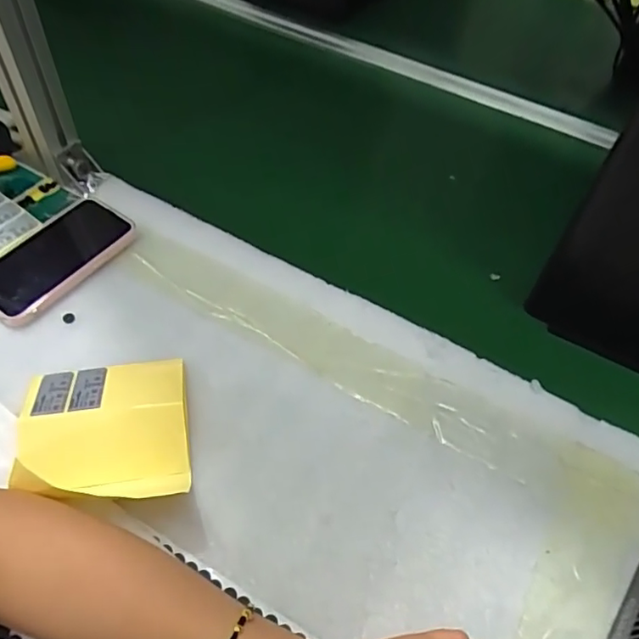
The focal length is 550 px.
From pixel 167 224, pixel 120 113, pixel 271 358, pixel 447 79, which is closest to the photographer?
pixel 271 358

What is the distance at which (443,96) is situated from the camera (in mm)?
789

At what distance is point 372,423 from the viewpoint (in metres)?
0.44

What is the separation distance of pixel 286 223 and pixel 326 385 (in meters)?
0.89

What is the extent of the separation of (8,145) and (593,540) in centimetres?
69.3

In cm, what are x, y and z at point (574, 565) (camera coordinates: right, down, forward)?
(18.0, 17.5, 37.7)

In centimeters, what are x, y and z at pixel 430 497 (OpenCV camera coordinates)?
(8.4, 13.5, 40.4)

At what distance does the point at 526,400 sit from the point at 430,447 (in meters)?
0.09

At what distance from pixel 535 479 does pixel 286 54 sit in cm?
71.6

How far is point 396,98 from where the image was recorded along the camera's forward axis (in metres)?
0.84

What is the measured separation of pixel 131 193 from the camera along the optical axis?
57.8 cm

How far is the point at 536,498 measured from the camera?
0.41 m

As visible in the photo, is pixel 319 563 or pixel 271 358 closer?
pixel 319 563

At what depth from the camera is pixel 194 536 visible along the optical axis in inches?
14.96

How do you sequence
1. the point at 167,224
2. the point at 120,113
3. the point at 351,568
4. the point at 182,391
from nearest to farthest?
the point at 351,568
the point at 182,391
the point at 167,224
the point at 120,113

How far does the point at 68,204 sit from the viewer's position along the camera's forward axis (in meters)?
0.57

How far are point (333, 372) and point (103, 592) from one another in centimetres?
23.9

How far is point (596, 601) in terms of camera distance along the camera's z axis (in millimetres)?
361

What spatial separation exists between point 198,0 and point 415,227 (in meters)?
0.54

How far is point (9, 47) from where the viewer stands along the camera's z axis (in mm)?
502

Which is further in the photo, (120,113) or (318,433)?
(120,113)

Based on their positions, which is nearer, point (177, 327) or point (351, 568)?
point (351, 568)

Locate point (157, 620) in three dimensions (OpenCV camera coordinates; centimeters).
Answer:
(-9.4, 17.4, 30.1)
